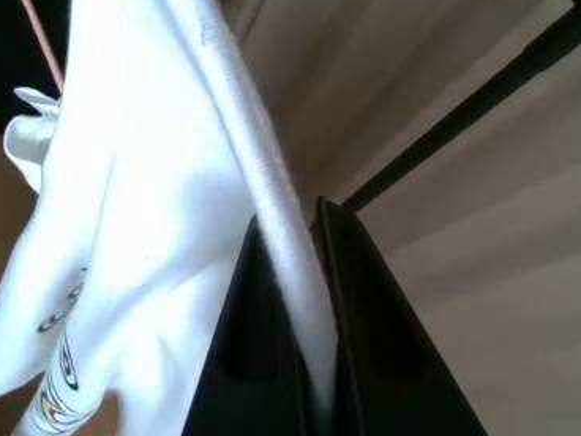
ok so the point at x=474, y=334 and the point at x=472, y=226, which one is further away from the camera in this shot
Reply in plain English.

Of the two, the point at x=474, y=334 and the point at x=472, y=226, the farther is the point at x=474, y=334.

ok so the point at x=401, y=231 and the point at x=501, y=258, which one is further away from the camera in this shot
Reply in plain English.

Of the two, the point at x=401, y=231 and the point at x=501, y=258, the farther is the point at x=401, y=231.

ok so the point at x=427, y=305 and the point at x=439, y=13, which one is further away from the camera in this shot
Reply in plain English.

Of the two, the point at x=427, y=305 and the point at x=439, y=13, the farther is the point at x=427, y=305.

